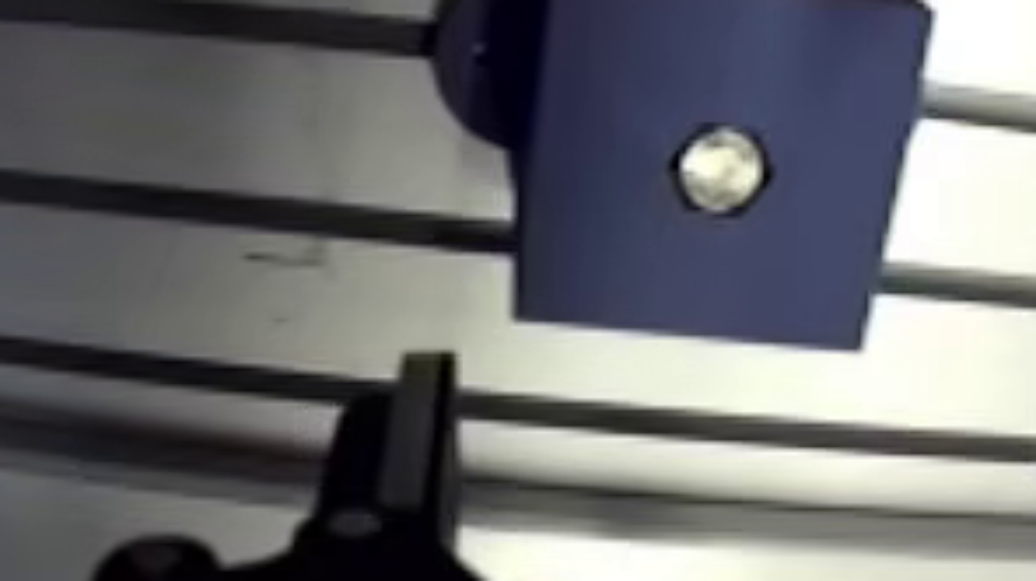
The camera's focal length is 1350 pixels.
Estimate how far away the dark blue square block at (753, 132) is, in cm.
26.6
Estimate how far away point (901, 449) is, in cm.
37.4
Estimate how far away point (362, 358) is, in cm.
35.7
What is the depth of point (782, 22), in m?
0.25
